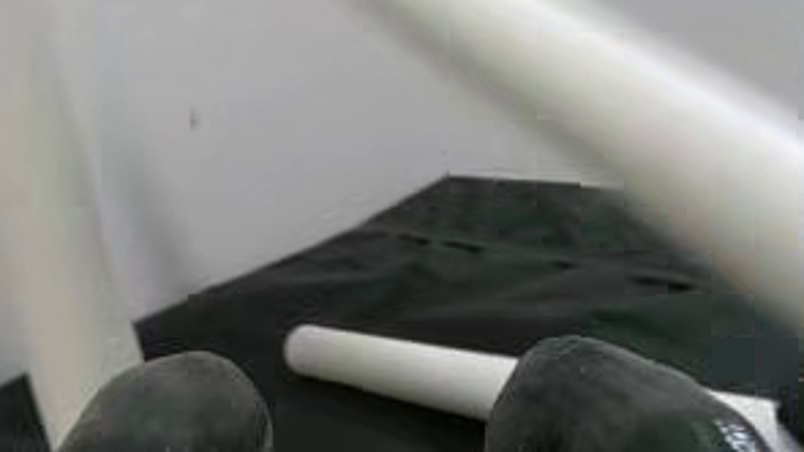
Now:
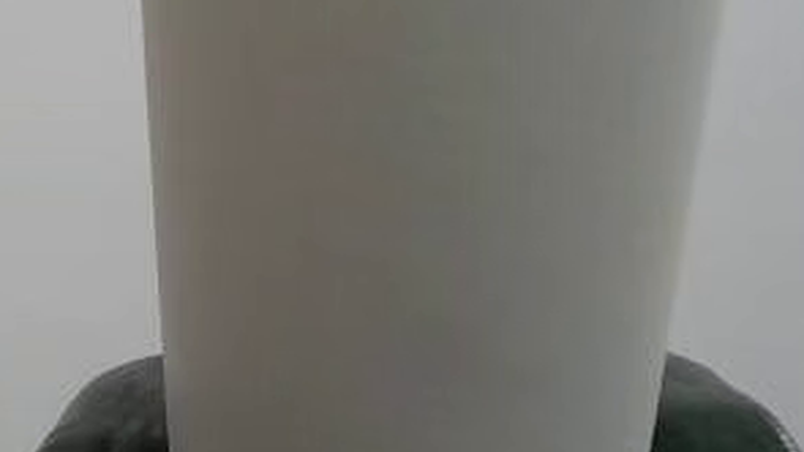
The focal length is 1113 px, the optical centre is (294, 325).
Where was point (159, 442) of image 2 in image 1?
on the gripper
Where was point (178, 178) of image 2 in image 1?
moved
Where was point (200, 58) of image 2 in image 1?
moved
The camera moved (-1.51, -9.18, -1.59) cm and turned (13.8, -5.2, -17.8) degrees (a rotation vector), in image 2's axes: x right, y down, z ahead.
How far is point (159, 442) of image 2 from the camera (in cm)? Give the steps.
Match in image 1: it moves with the camera, so can't triangulate
Depth by eye ≈ 7.6 cm
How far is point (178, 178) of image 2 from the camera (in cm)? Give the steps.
Match in image 1: it moved, so can't triangulate
Depth by eye ≈ 6.4 cm
